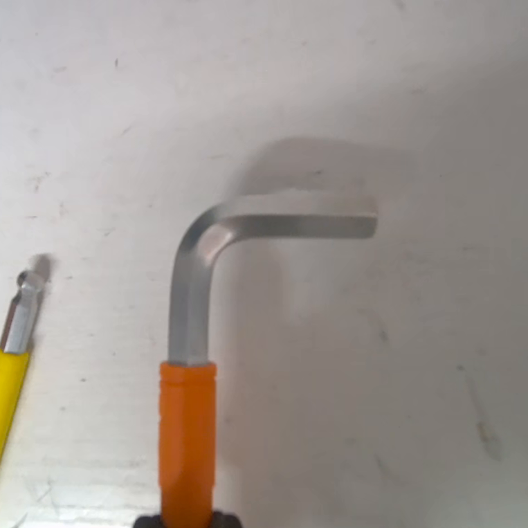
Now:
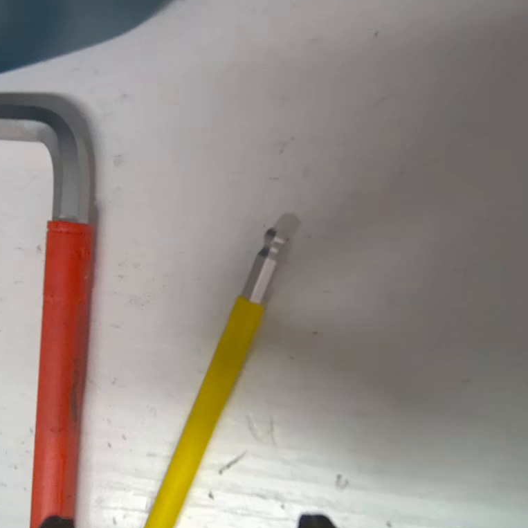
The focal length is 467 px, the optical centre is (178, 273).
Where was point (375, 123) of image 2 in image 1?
[122, 154]
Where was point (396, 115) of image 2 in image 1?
[141, 145]
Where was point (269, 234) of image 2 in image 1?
[21, 278]
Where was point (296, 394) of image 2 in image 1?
[70, 448]
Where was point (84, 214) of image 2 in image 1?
out of view
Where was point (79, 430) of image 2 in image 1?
out of view
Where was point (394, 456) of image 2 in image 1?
hidden
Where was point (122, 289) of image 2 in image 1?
out of view
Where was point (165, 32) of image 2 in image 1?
out of view
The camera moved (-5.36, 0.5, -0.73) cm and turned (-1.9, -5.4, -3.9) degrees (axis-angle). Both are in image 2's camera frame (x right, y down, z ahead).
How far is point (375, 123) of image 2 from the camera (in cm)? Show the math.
In image 1: (122, 154)
Lens distortion: small, but non-square pixels can throw off triangulation
Depth ≈ 12.4 cm
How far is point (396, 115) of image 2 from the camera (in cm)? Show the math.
In image 1: (141, 145)
Lens distortion: small, but non-square pixels can throw off triangulation
Depth ≈ 12.3 cm
